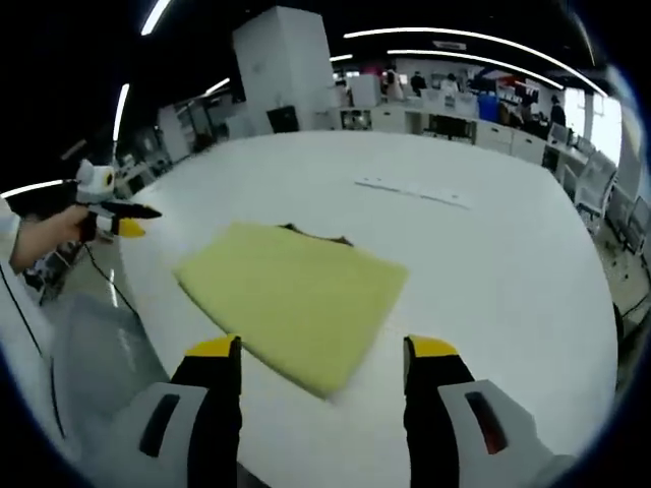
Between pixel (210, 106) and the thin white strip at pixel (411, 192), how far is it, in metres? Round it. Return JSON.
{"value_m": 7.12}
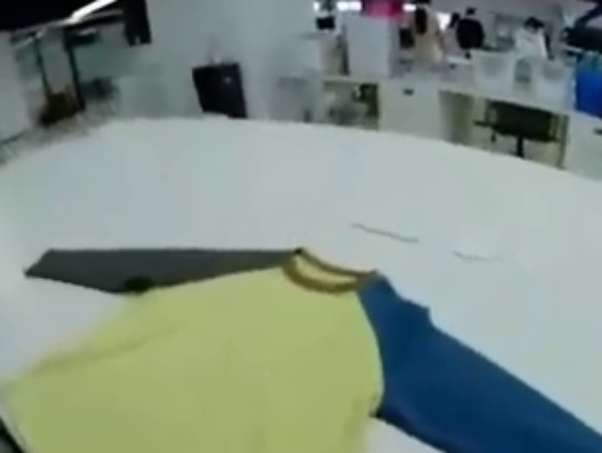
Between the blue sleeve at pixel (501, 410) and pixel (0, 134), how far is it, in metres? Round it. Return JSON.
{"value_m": 6.43}
